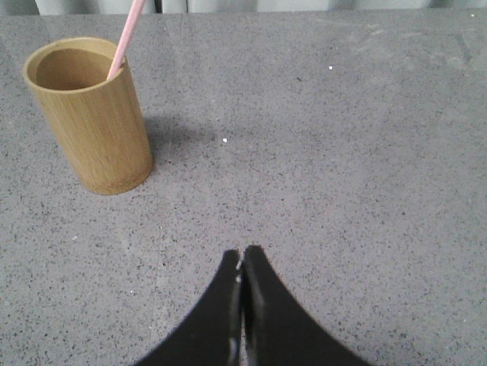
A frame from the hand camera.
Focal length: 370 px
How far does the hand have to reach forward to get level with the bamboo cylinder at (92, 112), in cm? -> That'd be 19.7 centimetres.
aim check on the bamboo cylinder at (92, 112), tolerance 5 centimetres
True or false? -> false
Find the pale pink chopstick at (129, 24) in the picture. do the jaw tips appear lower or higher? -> The jaw tips are lower in the picture.
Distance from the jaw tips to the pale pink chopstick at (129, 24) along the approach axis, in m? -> Still 0.197 metres.
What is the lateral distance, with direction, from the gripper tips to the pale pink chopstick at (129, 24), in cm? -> 8.5 centimetres left, roughly.
